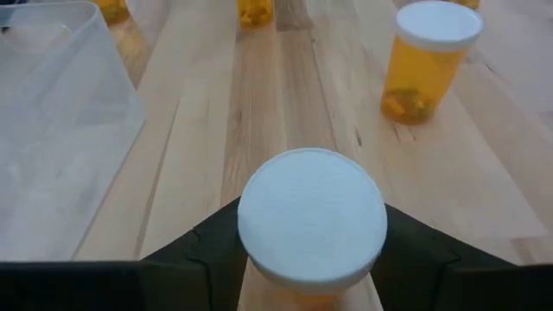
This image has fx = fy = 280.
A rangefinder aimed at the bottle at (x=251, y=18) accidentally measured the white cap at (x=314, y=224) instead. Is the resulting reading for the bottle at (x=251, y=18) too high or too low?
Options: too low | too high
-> too low
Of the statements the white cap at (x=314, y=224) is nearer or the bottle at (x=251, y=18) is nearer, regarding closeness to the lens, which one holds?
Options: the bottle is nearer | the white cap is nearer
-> the white cap is nearer
